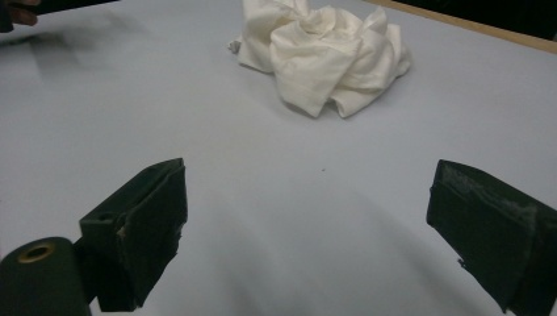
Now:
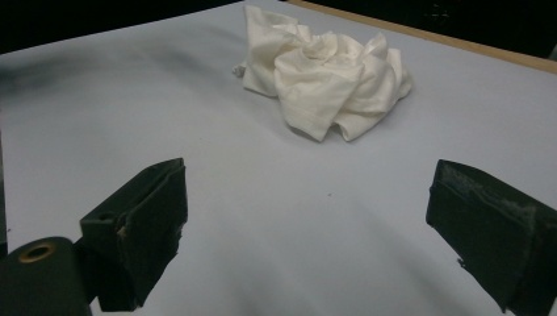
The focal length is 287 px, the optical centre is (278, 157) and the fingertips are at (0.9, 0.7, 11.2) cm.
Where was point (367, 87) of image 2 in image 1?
[364, 62]
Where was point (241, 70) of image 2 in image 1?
[236, 45]
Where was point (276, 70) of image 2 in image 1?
[272, 44]
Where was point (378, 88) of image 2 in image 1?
[376, 64]
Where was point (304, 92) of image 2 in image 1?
[300, 66]
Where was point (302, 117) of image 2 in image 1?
[298, 92]
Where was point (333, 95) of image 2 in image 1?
[329, 69]
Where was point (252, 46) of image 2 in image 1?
[248, 19]
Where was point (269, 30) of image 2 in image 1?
[266, 3]
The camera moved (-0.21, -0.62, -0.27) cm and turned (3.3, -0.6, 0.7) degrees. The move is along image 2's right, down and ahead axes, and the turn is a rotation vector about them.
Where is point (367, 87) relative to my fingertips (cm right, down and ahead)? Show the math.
Same point in image 1: (364, 62)
Lens distortion: small
Corrected for the turn = (364, 62) rotated by (-3.3, 0.6, -0.7) degrees = (365, 79)
Shift in y = 79 - 87 = -8 px, too small to triangulate
Depth ~ 23.7 cm
Right of the camera = (x - centre x) * depth / focal length = (367 - 278) * 23.7 / 287 = 7.3 cm
Down from the camera = (y - centre y) * depth / focal length = (87 - 157) * 23.7 / 287 = -5.8 cm
Offset = (right, down, depth) - fingertips = (7.3, -5.8, 23.7) - (0.9, 0.7, 11.2) = (6.4, -6.5, 12.5) cm
Would closing now pinch that exact spot? no
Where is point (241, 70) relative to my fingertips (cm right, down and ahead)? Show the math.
Same point in image 1: (236, 45)
Lens distortion: small
Corrected for the turn = (236, 45) rotated by (-3.3, 0.6, -0.7) degrees = (239, 64)
Shift in y = 64 - 70 = -6 px, too small to triangulate
Depth ~ 33.9 cm
Right of the camera = (x - centre x) * depth / focal length = (241 - 278) * 33.9 / 287 = -4.4 cm
Down from the camera = (y - centre y) * depth / focal length = (70 - 157) * 33.9 / 287 = -10.3 cm
Offset = (right, down, depth) - fingertips = (-4.4, -10.3, 33.9) - (0.9, 0.7, 11.2) = (-5.3, -11.0, 22.7) cm
Would closing now pinch that exact spot? no
